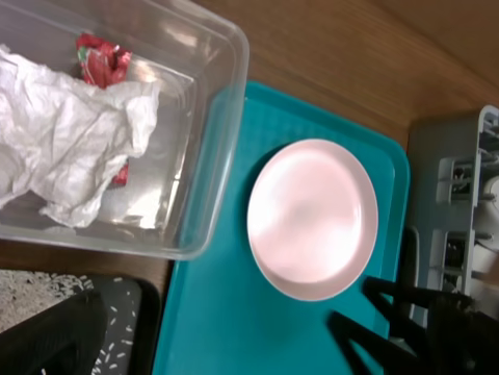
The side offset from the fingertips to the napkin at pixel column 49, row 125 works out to 165 mm left.
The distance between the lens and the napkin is 253 mm.
